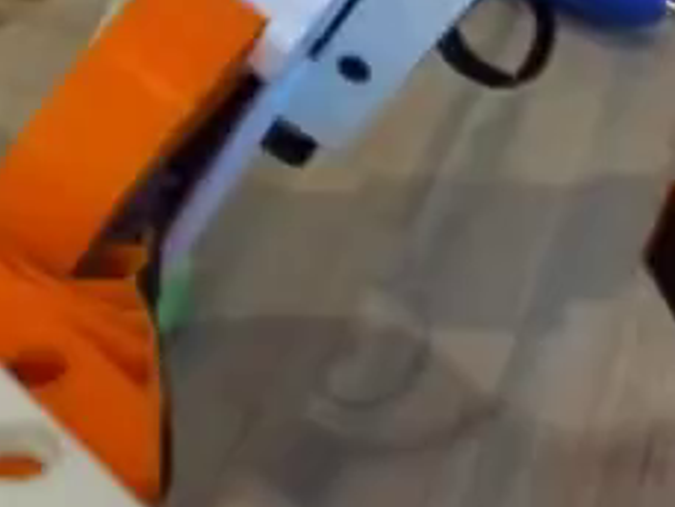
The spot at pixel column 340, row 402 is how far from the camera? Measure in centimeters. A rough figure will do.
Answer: Approx. 39 cm
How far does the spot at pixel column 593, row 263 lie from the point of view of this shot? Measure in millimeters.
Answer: Approx. 483 mm
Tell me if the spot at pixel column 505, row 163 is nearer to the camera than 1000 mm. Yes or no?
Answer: Yes
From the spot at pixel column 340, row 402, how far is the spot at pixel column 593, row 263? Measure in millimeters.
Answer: Approx. 151 mm
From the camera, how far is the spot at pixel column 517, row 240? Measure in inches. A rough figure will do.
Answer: Approx. 19 in
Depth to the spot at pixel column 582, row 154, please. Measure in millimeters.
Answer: Approx. 547 mm
